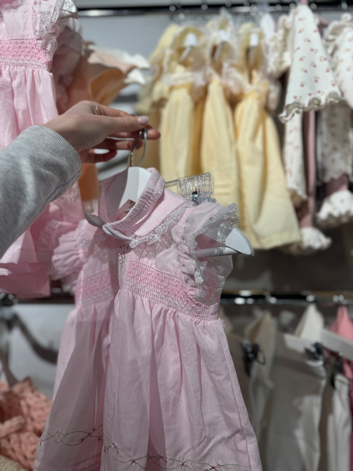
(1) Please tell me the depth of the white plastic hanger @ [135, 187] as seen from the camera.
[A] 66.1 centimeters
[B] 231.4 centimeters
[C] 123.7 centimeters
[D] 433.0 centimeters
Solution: A
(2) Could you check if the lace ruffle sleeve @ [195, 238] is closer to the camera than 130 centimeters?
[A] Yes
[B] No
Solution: A
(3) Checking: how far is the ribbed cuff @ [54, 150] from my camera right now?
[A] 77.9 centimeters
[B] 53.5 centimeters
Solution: B
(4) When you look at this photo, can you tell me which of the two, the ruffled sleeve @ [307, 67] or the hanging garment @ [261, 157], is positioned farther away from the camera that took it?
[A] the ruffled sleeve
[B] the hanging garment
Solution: B
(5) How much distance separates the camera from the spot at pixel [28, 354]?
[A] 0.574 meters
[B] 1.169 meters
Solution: B
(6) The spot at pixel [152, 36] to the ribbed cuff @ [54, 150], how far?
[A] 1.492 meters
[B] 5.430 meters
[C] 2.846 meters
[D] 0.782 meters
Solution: D
